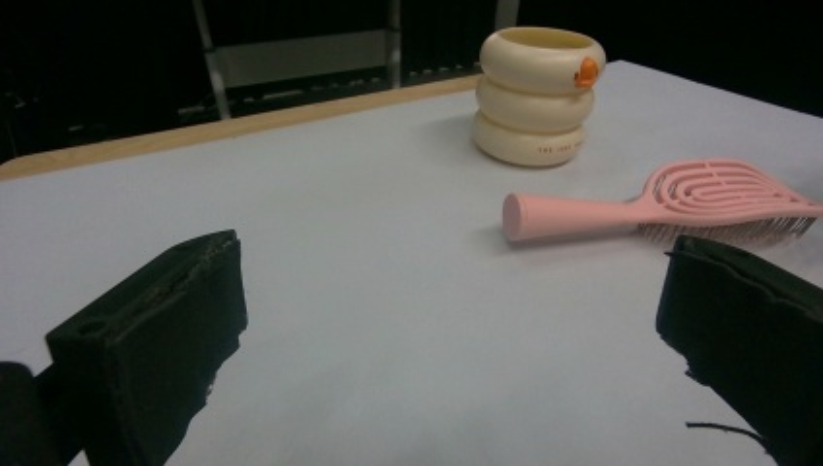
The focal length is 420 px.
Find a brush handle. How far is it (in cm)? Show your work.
Location: (538, 218)
Edges: (503, 216), (641, 216)
Size in the image = 641 - 503 = 138 px
Physical size ≈ 9.5 cm
Distance = focal length * physical size / size in the image = 420 * 9.5 / 138 = 28.9 cm
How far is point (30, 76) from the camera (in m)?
1.359
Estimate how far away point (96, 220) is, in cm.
29.7
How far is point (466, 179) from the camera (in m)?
0.357
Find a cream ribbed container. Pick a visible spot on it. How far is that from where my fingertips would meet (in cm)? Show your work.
Where the fingertips would meet: at (447, 261), depth ≈ 11.4 cm
Cream ribbed container: at (540, 63), depth ≈ 32.0 cm
Forward = object depth - fingertip depth = 32.0 - 11.4 = 20.6 cm
Right of the fingertips ≈ 8.9 cm
Down from the fingertips ≈ -13.7 cm
Distance = sqrt(forward^2 + right^2 + down^2) = sqrt(20.6^2 + 8.9^2 + (-13.7)^2) = 26.3 cm
